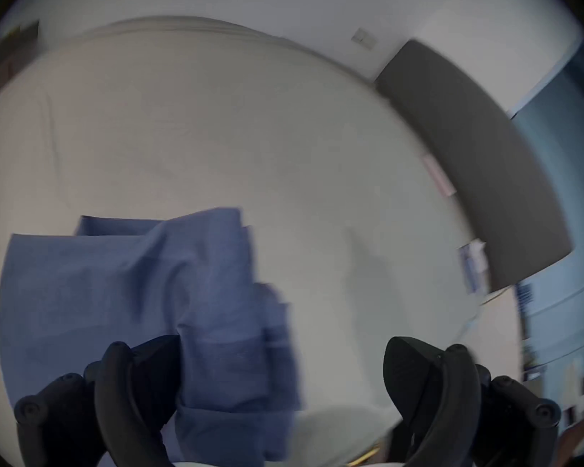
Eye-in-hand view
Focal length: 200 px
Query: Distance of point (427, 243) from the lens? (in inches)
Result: 15.5 in
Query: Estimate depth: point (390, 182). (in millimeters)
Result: 414 mm
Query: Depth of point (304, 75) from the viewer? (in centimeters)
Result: 51.5 cm
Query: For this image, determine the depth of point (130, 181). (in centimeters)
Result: 15.3 cm
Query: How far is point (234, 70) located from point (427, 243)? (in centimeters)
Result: 57.1 cm
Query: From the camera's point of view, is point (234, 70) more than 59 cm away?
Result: no
